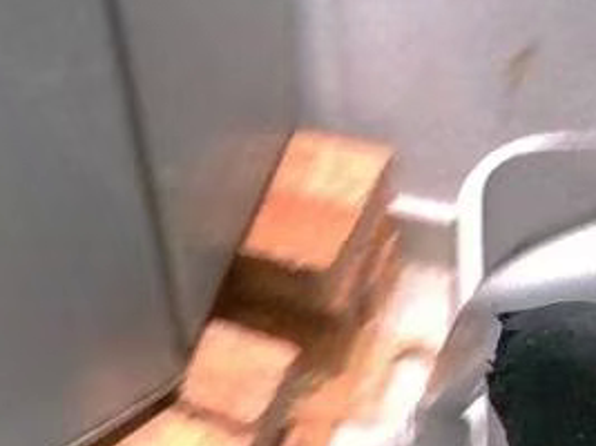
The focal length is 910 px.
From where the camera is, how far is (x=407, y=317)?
107.8cm

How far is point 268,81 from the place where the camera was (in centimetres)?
87.7

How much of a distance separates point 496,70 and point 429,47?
67 mm

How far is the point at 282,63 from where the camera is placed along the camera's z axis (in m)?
0.899

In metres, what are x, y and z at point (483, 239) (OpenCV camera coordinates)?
(0.104, 0.010, 0.543)

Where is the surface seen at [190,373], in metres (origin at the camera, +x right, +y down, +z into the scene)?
(-0.096, 0.134, 0.791)

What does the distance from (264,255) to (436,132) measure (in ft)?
0.770

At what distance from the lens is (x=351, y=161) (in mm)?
970

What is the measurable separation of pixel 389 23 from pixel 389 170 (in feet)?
0.505

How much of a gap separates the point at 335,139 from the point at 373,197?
3.33 inches

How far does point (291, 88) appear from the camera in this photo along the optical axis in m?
0.935

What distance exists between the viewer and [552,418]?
0.093 m

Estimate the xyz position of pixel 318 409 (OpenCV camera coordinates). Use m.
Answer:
(0.019, 0.195, 0.942)

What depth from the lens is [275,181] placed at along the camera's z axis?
94.9cm

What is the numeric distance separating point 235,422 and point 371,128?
1.271 feet

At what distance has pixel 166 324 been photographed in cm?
75.4

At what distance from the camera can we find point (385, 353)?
41.02 inches
